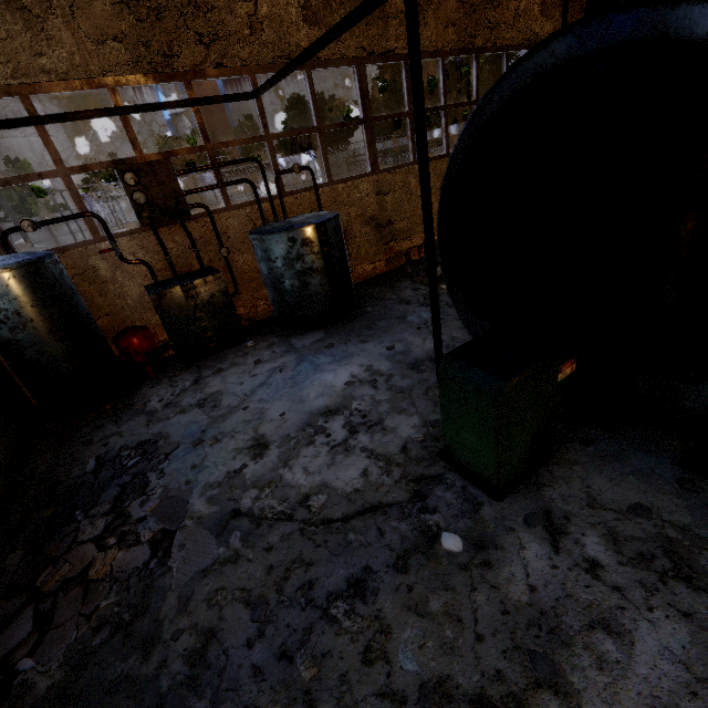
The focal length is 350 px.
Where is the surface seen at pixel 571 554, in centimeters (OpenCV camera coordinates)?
(179, 166, 292)

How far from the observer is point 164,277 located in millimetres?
7562

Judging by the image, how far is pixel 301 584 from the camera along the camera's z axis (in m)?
3.11

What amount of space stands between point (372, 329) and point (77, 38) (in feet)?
22.7

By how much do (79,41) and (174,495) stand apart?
24.2ft

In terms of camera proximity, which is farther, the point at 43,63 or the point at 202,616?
the point at 43,63

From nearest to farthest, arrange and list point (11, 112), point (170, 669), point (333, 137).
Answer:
point (170, 669) < point (333, 137) < point (11, 112)

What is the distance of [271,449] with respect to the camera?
4.70 m

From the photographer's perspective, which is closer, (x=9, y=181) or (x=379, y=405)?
(x=379, y=405)

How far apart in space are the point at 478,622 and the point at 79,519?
4.42 m

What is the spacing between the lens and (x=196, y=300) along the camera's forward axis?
7.10 meters

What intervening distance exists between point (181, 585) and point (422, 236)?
33.7ft

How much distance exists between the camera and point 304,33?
749 cm

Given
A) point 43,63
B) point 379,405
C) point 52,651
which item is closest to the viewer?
point 52,651

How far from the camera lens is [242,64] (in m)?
7.09

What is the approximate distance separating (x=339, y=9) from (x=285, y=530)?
1014 centimetres

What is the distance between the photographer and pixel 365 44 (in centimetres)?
821

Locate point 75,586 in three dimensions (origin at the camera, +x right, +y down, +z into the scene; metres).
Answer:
(-2.73, 2.28, 3.47)

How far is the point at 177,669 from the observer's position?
2729mm

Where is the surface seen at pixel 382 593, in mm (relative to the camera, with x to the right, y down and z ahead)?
(233, 1982, 2930)

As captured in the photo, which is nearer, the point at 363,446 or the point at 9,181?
the point at 363,446

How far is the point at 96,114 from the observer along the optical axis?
5723mm

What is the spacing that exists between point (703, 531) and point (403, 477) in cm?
252
